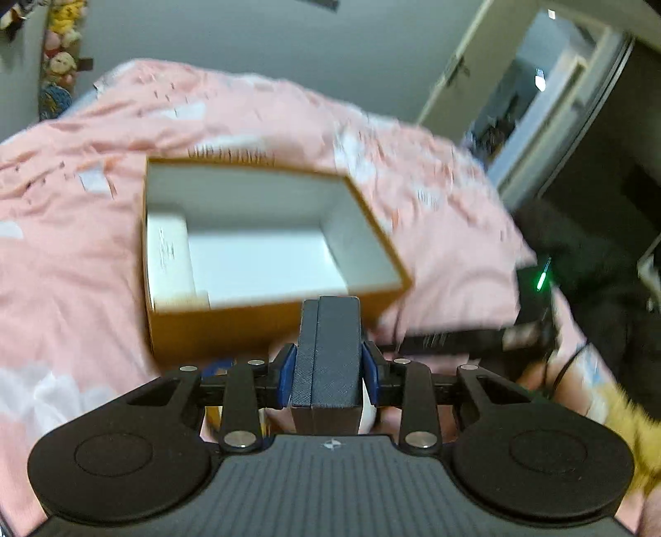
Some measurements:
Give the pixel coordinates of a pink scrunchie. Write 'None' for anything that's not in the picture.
None
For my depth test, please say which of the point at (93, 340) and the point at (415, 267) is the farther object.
The point at (415, 267).
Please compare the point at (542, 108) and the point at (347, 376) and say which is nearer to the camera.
The point at (347, 376).
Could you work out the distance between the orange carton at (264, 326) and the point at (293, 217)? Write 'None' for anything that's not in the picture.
Roughly 0.254 m.
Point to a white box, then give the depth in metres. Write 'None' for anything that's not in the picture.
(169, 258), 0.334 m
